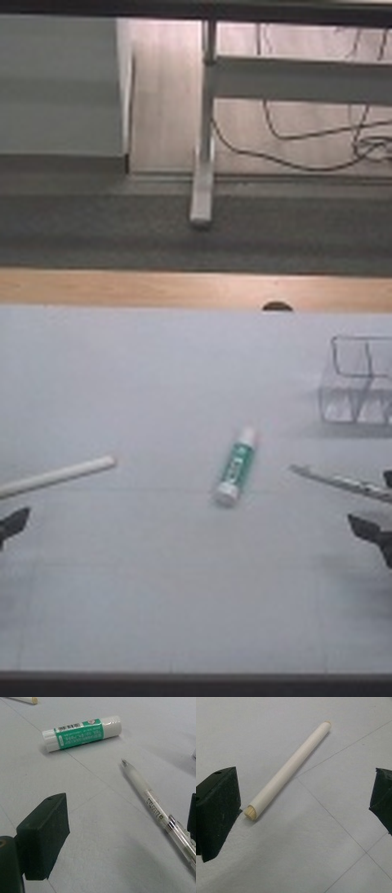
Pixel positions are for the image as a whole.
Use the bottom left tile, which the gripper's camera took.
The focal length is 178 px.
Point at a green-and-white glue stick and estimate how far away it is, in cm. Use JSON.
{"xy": [80, 733], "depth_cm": 21.1}
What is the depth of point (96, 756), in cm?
21.4
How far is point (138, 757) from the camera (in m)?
0.21
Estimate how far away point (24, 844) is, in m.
0.07
